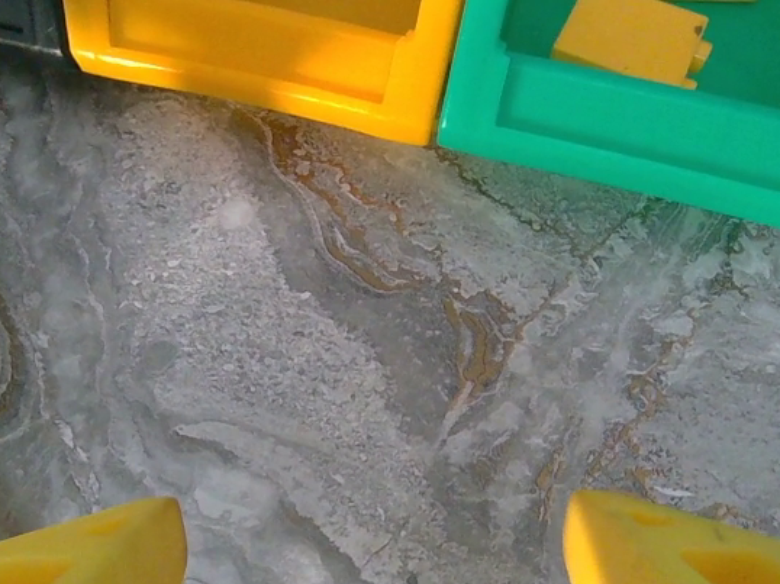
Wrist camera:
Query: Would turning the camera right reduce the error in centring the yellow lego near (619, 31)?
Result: Yes
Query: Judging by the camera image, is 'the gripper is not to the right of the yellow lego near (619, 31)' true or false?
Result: True
